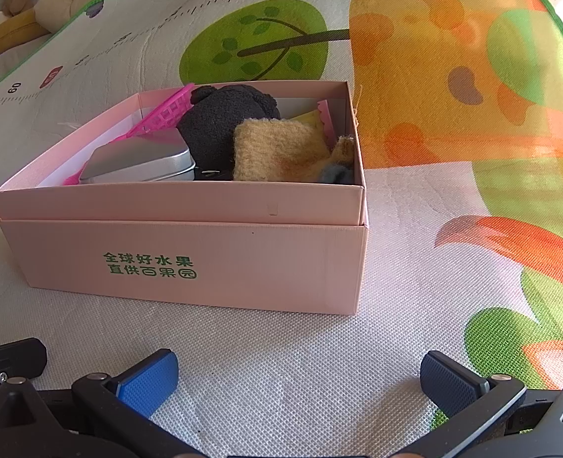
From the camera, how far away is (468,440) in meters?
0.056

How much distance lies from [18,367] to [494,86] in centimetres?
40.9

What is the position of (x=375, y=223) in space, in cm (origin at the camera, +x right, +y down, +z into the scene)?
(6.2, -0.4, 24.0)

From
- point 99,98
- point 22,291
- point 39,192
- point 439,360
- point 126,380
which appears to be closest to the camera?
point 126,380

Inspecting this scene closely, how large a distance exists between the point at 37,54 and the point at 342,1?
25.91 inches

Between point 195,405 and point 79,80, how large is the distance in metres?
0.502

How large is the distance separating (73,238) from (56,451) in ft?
0.463

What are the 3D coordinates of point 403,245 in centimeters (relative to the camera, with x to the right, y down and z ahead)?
(7.5, 0.9, 22.0)

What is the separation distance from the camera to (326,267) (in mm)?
158

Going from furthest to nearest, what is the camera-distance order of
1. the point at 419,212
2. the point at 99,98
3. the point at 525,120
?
1. the point at 99,98
2. the point at 525,120
3. the point at 419,212

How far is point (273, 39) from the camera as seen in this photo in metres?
0.341

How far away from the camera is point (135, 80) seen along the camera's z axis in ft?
1.321

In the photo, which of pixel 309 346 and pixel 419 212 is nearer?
pixel 309 346

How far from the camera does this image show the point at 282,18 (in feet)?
1.119

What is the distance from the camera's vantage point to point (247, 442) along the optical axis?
0.123 metres

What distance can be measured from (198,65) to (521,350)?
38.7 cm

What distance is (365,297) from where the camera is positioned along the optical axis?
184 millimetres

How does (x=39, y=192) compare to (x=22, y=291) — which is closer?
(x=39, y=192)

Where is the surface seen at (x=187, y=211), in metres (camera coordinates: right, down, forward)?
(-0.040, -0.008, 0.153)

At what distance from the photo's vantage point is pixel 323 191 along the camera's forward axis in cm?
14.2

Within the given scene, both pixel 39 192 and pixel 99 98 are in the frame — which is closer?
pixel 39 192

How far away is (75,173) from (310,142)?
0.534 ft

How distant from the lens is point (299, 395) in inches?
5.50
